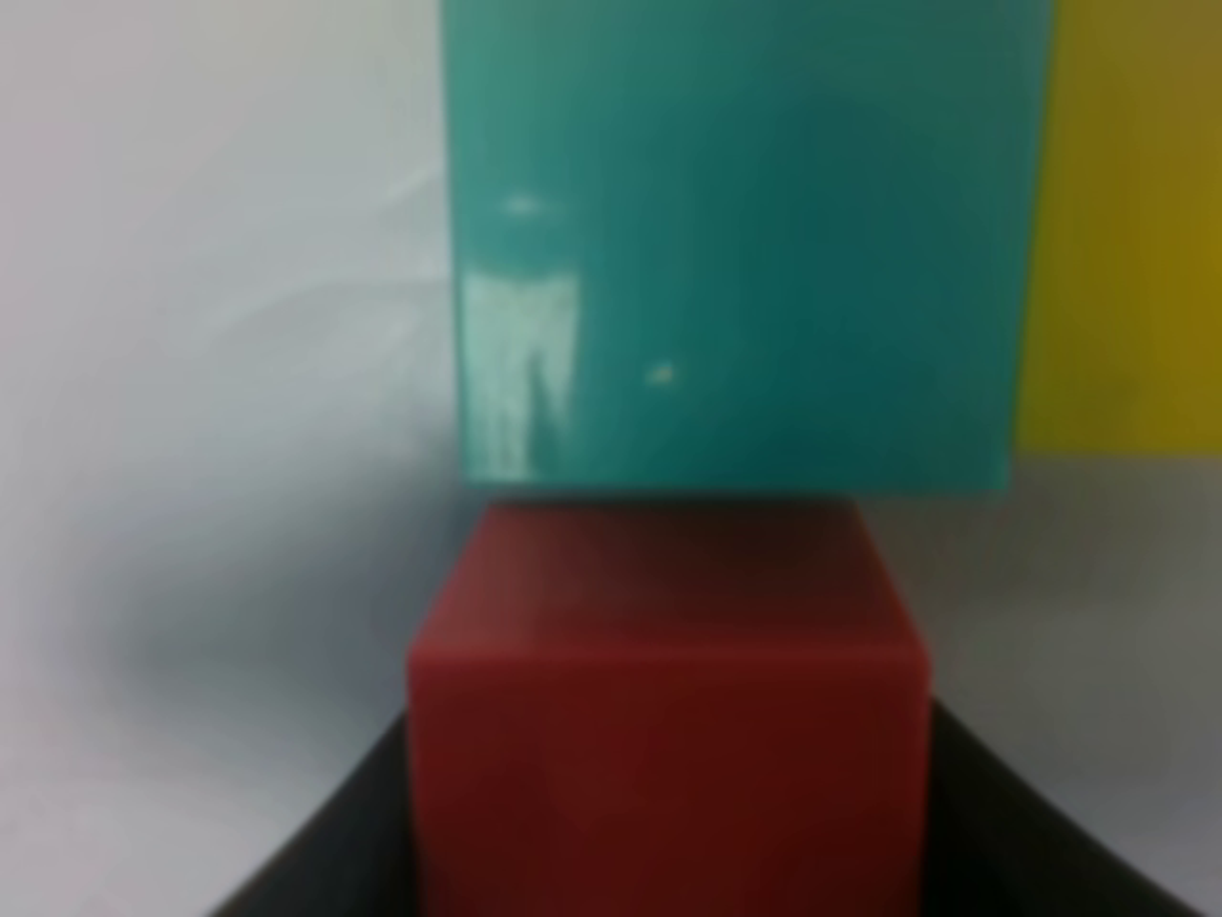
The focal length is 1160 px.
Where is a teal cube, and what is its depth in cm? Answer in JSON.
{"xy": [739, 218], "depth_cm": 8.6}
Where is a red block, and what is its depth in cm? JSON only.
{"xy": [669, 717], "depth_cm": 9.7}
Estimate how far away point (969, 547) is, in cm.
13.6
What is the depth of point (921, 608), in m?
0.138
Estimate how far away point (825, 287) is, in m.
0.087
